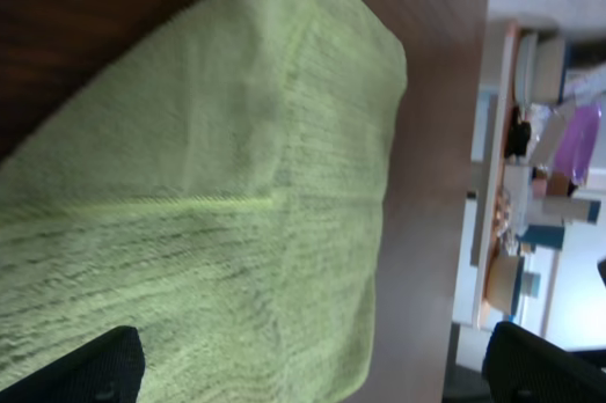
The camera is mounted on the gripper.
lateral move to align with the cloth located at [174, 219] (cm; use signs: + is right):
-5.5
